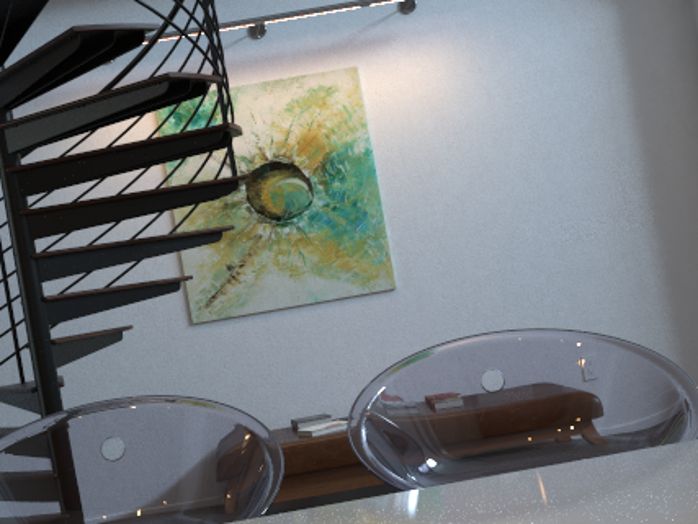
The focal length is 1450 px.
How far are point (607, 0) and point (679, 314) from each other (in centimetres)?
172

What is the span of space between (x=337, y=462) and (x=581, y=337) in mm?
4431

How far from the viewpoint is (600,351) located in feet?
7.77

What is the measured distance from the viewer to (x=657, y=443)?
2208 millimetres

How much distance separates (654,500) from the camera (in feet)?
5.03

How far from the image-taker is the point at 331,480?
22.2 ft

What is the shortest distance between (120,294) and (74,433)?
422cm

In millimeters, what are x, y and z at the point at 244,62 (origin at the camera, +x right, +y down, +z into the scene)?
(-556, -1055, 7666)

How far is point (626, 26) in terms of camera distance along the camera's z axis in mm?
7850

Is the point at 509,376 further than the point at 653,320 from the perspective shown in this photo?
No

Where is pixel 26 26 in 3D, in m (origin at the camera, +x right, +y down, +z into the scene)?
(-1.26, -0.92, 5.62)

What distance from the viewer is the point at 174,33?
7355mm

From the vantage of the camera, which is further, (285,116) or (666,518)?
(285,116)

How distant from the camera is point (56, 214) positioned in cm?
609

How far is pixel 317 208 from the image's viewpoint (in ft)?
25.1

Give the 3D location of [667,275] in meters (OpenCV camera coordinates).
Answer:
(1.69, 0.07, 7.83)

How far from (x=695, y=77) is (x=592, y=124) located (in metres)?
0.61

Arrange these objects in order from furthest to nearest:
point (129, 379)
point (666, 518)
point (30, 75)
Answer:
1. point (129, 379)
2. point (30, 75)
3. point (666, 518)

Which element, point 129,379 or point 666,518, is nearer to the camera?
point 666,518

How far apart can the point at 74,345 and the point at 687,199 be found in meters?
3.43

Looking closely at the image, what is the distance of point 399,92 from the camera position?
7732mm

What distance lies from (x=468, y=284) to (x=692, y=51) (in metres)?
1.74

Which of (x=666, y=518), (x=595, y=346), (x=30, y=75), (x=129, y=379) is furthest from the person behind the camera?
(x=129, y=379)
